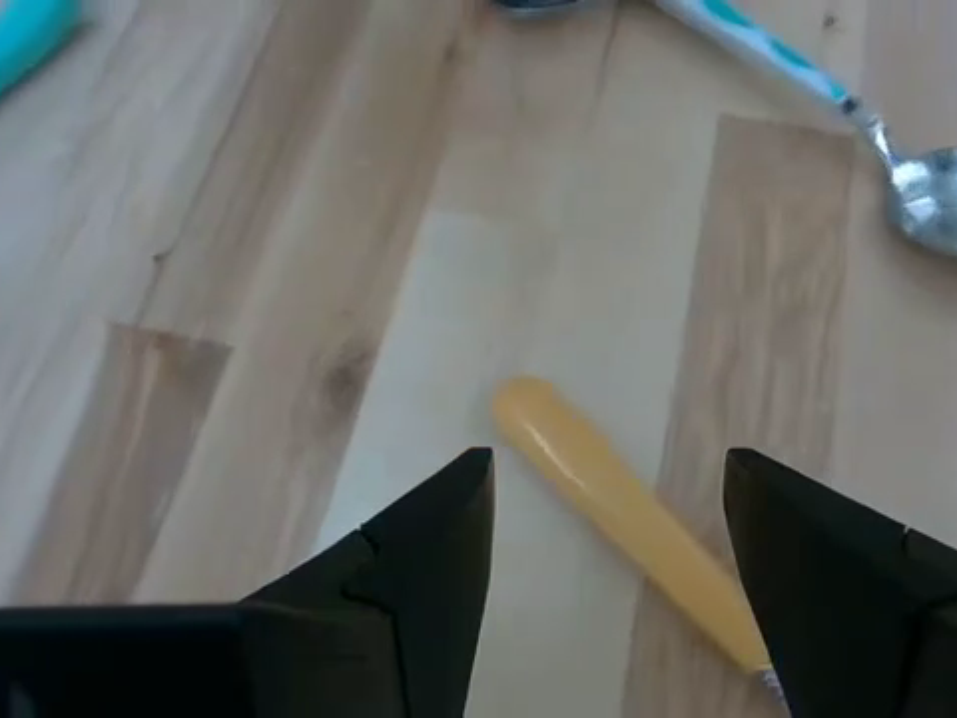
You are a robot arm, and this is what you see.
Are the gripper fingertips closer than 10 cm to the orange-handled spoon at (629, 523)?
yep
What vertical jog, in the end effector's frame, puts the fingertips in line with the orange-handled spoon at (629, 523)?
4.1 cm down
